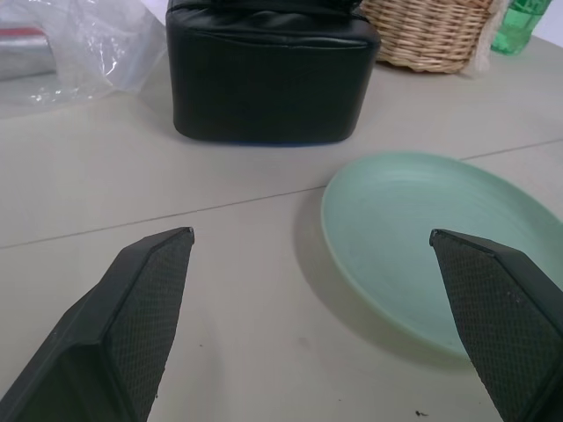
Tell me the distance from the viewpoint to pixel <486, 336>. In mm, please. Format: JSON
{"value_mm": 76}

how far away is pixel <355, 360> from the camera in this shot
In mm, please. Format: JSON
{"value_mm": 192}

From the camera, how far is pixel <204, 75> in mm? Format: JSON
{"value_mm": 303}

